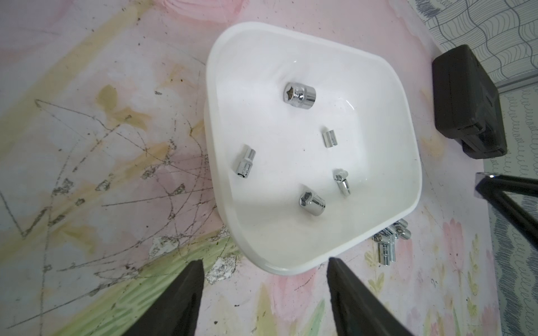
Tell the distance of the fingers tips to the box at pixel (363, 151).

23.7 cm.

